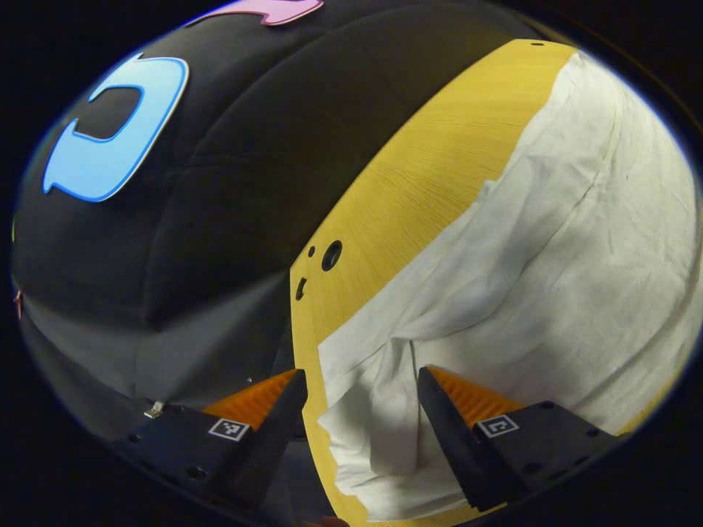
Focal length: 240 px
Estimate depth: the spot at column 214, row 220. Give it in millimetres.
349 millimetres.
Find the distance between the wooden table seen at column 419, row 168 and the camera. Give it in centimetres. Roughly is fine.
28 centimetres.
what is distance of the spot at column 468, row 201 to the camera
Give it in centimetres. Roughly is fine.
19 centimetres.
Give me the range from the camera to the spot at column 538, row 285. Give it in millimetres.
100 millimetres.
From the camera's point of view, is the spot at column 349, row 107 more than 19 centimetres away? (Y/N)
Y.
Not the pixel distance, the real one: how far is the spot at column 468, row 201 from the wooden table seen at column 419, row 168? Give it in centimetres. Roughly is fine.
12 centimetres.
